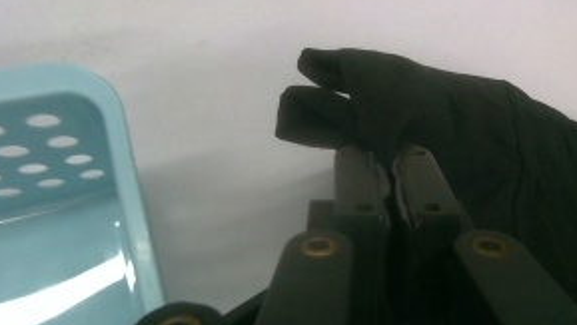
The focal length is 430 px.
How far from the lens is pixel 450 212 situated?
0.077 m

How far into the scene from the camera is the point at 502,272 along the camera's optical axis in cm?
6.4

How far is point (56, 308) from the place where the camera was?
18.4 cm

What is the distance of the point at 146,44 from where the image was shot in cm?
22.6

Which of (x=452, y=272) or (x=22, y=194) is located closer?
(x=452, y=272)

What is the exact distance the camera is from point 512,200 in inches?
8.13

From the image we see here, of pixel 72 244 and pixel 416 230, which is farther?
pixel 72 244

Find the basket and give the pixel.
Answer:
(130, 172)

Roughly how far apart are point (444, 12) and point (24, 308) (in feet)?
0.874

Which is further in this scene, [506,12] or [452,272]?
[506,12]

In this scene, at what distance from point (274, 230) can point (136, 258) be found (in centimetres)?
9.9

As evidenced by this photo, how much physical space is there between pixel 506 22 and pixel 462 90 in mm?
89

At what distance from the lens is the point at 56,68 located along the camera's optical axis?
0.424ft

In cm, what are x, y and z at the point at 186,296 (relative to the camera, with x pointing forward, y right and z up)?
(19.3, -4.3, -5.7)

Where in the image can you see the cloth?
[414, 112]

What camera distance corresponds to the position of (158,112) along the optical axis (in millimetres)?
216

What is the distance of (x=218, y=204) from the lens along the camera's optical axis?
207 millimetres

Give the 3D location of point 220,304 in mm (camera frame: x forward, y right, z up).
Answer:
(193, -29, -61)

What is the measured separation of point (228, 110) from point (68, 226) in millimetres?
87
